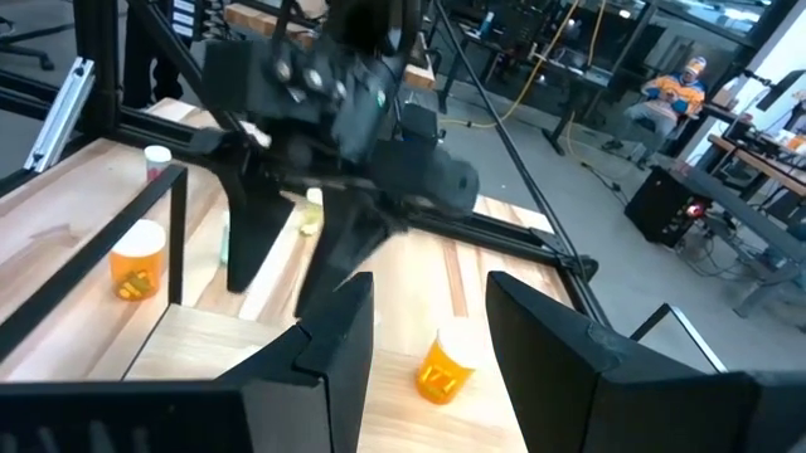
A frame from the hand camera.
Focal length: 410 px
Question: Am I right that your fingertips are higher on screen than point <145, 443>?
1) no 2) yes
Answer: 2)

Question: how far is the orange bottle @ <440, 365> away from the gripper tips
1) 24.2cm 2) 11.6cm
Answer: 1)

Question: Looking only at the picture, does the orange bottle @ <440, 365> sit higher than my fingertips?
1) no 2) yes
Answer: 1)

